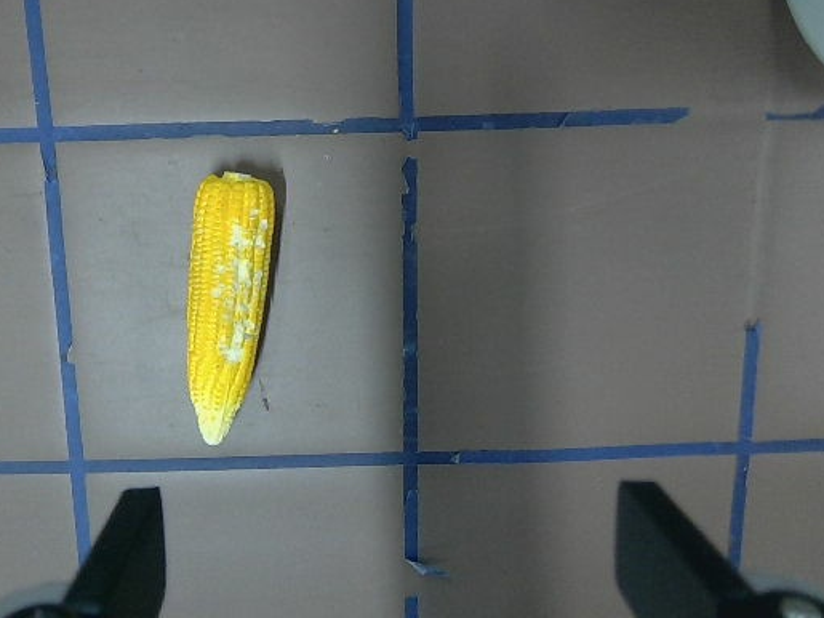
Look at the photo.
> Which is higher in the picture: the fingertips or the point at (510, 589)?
the fingertips
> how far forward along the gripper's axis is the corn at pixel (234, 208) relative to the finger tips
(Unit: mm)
305
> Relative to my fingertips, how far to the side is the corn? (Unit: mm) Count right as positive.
-71
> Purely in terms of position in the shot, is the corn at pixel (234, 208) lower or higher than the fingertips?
higher
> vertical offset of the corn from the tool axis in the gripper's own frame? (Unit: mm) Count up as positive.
40
